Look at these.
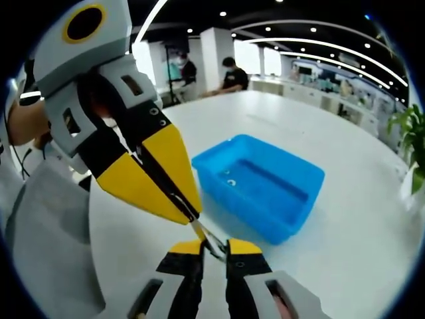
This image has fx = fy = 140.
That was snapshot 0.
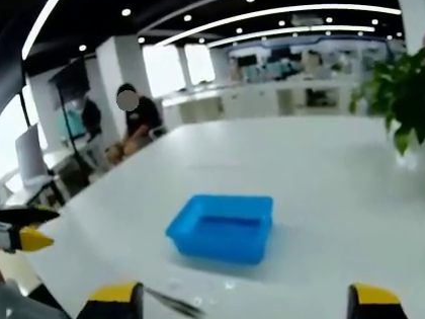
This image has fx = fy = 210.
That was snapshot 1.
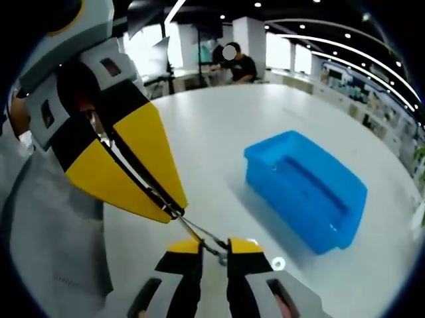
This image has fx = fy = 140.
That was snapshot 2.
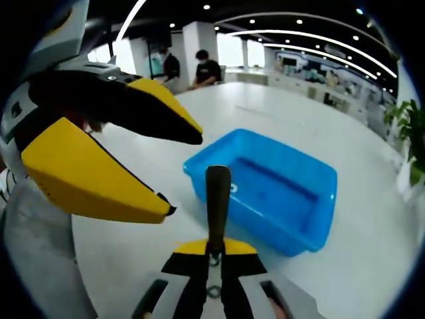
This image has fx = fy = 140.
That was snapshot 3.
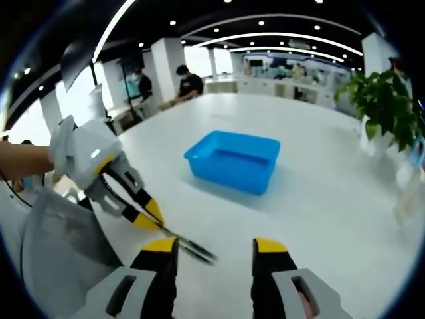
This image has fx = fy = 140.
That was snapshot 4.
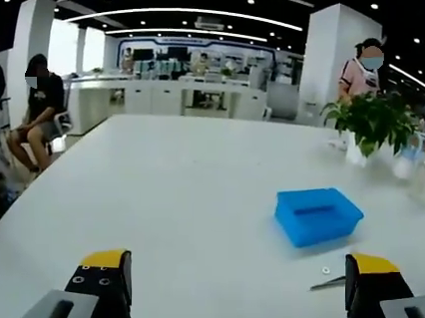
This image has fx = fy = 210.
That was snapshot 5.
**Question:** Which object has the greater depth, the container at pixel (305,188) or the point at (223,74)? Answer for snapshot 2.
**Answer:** the point at (223,74)

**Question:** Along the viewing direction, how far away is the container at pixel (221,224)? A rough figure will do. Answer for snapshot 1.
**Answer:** approximately 0.42 m

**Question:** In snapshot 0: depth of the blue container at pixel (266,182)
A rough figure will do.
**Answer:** approximately 0.23 m

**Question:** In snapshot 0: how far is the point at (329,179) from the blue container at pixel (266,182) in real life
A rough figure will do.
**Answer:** approximately 0.15 m

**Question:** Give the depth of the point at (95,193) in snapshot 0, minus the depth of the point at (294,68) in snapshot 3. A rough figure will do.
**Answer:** -2.95 m

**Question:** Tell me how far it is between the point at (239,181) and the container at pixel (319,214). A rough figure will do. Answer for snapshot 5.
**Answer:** approximately 0.23 m

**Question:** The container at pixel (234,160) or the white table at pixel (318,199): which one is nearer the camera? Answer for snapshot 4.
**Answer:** the white table

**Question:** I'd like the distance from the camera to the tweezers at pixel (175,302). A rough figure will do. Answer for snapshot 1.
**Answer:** approximately 0.27 m

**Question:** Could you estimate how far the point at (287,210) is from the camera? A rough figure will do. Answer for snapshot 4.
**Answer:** approximately 0.21 m

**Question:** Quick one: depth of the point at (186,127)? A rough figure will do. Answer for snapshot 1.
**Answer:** approximately 1.33 m

